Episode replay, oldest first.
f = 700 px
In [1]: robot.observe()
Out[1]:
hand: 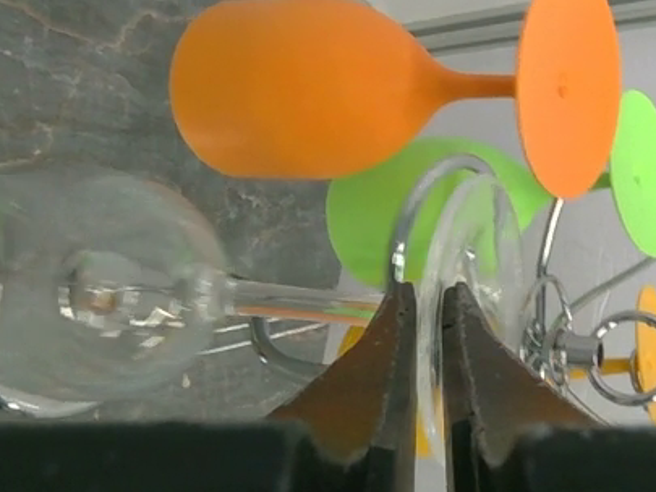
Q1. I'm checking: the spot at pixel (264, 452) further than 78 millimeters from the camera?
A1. no

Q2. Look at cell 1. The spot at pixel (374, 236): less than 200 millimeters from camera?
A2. no

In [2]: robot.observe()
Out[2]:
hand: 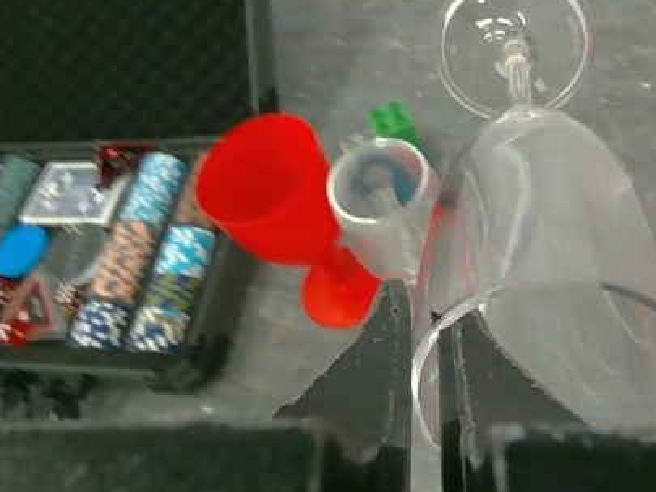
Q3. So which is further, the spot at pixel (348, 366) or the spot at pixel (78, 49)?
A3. the spot at pixel (78, 49)

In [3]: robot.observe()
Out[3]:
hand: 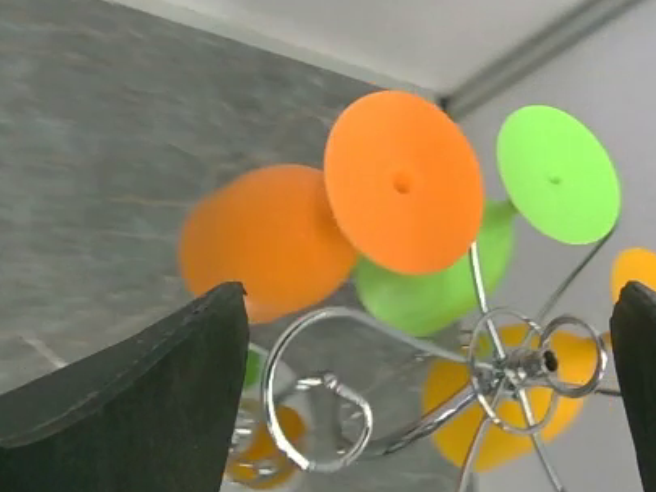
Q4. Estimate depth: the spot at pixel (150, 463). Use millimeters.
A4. 104 millimeters

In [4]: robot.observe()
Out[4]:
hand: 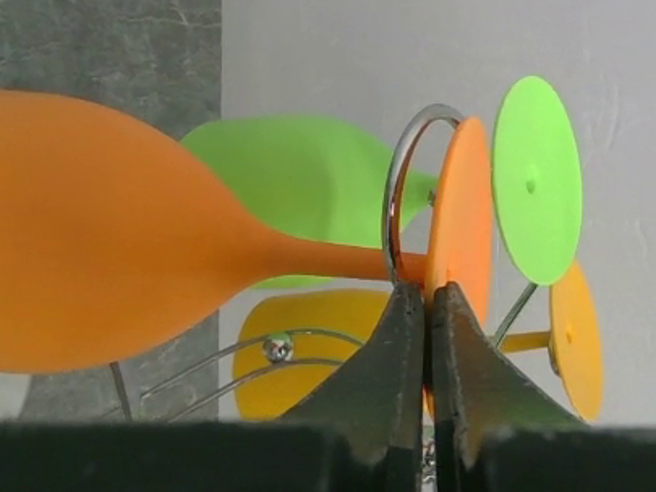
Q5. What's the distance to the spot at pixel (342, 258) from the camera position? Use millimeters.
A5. 171 millimeters

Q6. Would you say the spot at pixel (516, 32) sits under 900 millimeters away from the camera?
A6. yes

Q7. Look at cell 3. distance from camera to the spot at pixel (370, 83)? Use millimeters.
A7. 756 millimeters

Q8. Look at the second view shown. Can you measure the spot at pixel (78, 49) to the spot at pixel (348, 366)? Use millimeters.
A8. 664 millimeters

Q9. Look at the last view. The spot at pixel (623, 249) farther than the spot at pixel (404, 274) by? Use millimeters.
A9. 333 millimeters

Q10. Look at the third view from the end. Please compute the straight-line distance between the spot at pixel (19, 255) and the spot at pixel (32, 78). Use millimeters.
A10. 185 millimeters

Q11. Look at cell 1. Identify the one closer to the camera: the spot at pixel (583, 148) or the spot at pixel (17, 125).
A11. the spot at pixel (583, 148)

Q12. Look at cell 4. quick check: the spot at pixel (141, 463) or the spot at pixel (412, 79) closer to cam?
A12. the spot at pixel (141, 463)

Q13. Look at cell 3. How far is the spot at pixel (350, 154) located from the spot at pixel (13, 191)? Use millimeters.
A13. 360 millimeters

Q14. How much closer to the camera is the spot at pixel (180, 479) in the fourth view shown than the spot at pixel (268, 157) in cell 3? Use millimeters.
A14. 626 millimeters

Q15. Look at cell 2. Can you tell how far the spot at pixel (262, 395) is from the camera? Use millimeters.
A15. 558 millimeters

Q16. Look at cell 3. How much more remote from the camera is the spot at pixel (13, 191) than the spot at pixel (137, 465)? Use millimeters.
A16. 442 millimeters

